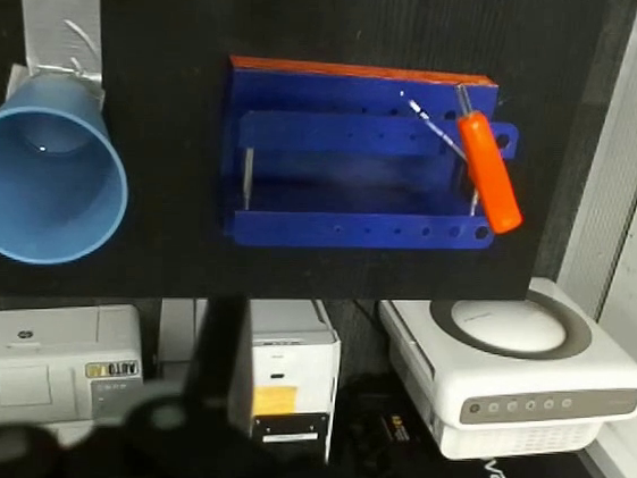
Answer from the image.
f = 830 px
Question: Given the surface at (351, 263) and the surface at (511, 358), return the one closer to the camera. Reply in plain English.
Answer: The surface at (351, 263) is closer to the camera.

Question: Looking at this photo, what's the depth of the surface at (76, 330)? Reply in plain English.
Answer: Looks like 1.55 m.

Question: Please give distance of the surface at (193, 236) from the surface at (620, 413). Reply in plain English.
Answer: Estimated: 1.15 m.

